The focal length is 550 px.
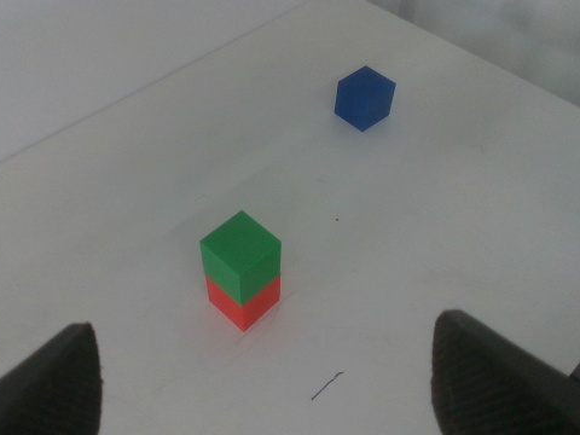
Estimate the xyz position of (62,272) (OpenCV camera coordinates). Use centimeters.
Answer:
(-24.5, 5.9, 57.5)

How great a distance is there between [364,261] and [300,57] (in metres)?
0.395

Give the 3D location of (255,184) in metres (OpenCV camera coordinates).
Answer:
(-0.043, -0.041, 0.675)

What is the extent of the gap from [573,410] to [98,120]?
74.6cm

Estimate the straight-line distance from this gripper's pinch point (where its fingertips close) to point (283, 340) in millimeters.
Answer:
422

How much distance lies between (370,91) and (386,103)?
36mm

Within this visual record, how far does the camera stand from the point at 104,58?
68.9 cm

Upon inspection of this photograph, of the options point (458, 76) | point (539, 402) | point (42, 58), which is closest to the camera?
point (539, 402)

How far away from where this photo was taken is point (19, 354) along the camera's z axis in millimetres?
512

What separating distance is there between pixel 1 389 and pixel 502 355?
83 millimetres

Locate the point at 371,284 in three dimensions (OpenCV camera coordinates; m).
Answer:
(0.084, 0.070, 0.576)

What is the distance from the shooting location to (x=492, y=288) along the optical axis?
0.575 meters

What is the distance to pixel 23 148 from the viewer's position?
679mm

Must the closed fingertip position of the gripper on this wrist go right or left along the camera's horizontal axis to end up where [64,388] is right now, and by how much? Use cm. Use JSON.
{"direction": "left", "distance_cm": 3.6}

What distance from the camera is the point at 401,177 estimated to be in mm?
676

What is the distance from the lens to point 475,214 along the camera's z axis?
0.637 meters

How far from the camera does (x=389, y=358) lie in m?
0.524

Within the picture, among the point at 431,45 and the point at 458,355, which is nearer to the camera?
the point at 458,355

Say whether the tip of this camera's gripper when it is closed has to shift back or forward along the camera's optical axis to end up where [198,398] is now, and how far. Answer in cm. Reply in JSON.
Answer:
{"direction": "forward", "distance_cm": 37.2}

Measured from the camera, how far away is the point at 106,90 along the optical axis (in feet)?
2.371

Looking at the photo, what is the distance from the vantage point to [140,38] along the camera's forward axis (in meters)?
0.712

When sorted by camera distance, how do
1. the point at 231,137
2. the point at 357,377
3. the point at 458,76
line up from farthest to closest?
the point at 458,76, the point at 231,137, the point at 357,377

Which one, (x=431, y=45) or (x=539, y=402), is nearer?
(x=539, y=402)

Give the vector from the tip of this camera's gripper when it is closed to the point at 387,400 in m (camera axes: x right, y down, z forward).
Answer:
(0.091, 0.132, 0.377)

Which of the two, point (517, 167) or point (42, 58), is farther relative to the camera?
point (517, 167)

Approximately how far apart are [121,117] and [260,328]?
382mm

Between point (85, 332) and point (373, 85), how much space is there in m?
0.647
